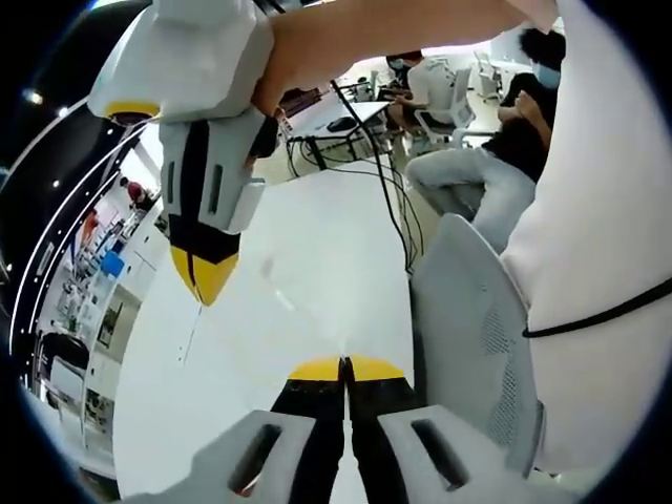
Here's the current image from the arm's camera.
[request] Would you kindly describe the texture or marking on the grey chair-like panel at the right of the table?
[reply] Patches of small perforated holes
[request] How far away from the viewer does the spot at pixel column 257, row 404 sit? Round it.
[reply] 32 cm
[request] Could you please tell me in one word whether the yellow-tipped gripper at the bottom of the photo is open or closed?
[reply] Closed
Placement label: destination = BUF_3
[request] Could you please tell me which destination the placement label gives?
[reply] The destination given is BUF_3.
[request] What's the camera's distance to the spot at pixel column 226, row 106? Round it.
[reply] 7 cm
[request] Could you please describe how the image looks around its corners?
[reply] The corners are dark because of the round, fisheye-style view.
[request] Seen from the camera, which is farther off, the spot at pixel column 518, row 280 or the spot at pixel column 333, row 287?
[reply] the spot at pixel column 333, row 287
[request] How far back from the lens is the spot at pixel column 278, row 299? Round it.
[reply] 47 cm
